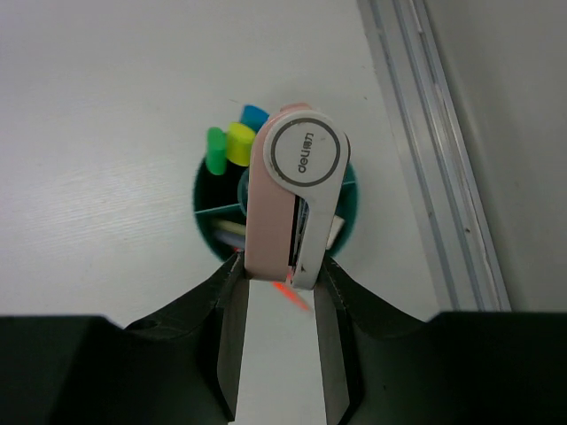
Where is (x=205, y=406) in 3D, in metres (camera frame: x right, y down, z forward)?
(-0.016, 0.043, 0.075)

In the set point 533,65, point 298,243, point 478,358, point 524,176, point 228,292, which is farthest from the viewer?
point 524,176

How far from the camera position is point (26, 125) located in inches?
15.88

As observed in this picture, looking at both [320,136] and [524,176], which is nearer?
[320,136]

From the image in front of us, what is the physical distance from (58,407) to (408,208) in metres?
0.411

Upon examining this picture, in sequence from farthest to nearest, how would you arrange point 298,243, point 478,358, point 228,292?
point 298,243
point 228,292
point 478,358

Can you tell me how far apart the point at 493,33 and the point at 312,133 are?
1.305 ft

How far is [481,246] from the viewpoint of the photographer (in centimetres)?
42.7

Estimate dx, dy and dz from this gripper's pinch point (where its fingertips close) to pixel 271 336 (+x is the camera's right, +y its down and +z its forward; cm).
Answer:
(-1.0, 11.8, 23.7)

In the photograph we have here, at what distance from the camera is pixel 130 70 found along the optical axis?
1.361 feet

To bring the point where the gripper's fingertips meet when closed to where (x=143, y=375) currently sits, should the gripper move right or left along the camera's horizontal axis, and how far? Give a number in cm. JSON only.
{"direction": "left", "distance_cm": 2.0}

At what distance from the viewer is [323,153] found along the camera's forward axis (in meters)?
0.104

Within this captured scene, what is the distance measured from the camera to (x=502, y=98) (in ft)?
1.279

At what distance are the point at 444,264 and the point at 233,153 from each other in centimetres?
28.8

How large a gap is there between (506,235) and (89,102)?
0.531m

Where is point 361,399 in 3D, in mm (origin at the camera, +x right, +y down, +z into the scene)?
(16, 37, 68)

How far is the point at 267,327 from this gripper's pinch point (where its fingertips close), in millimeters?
261

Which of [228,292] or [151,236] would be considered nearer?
[228,292]

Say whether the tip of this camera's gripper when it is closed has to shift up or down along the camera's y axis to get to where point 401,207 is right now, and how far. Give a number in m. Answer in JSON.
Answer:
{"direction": "up", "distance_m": 0.025}

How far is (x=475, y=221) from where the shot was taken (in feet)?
1.413

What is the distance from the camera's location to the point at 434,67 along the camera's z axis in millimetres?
455

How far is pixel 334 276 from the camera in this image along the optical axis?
0.111 m

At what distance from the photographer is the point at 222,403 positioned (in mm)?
94

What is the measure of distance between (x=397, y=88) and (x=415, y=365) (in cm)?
45.4

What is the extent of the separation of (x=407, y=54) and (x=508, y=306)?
0.344 m

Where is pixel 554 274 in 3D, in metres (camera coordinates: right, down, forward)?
(0.300, 0.070, 0.378)

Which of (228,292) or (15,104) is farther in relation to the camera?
(15,104)
